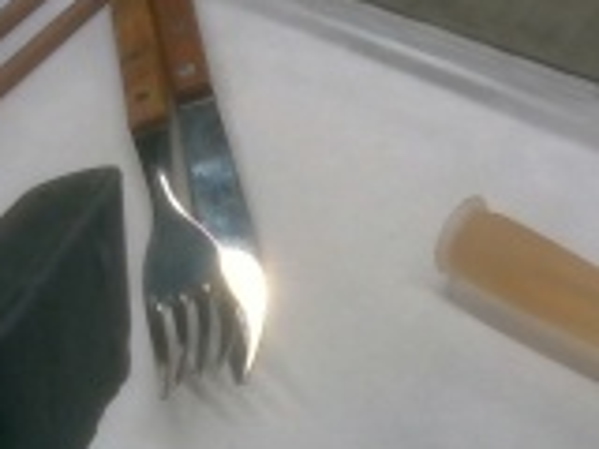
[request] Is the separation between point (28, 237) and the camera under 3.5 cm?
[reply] nope
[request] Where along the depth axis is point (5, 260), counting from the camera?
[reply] approx. 7.7 cm
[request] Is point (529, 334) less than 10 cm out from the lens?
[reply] nope
